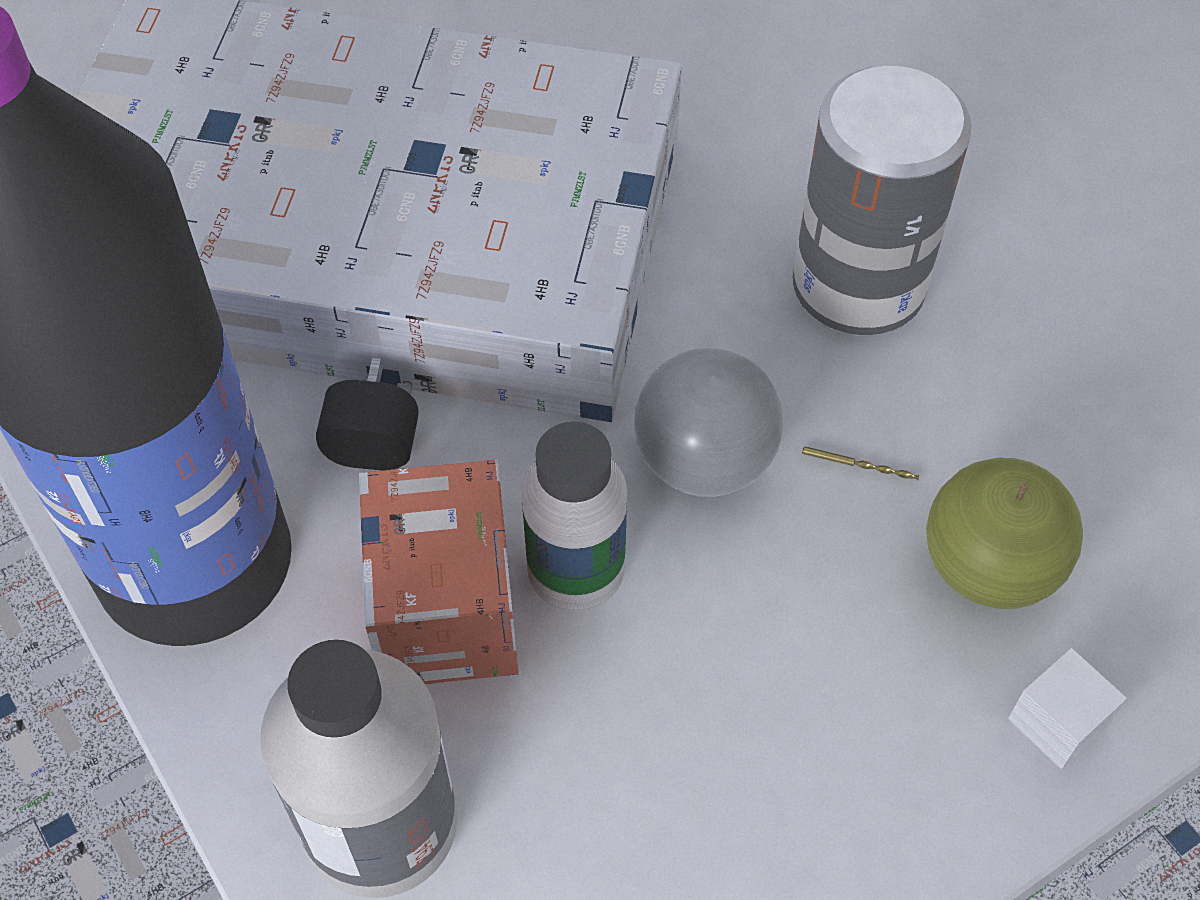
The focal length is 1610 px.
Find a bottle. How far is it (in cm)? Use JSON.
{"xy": [361, 768], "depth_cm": 55.1}
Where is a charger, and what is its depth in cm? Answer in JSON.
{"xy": [368, 422], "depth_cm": 71.6}
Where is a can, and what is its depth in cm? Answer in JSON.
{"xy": [878, 197], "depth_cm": 69.8}
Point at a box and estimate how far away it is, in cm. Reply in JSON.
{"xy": [405, 192], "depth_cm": 76.1}
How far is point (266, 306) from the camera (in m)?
0.734
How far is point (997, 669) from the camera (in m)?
0.693
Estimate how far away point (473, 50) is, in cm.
81.1
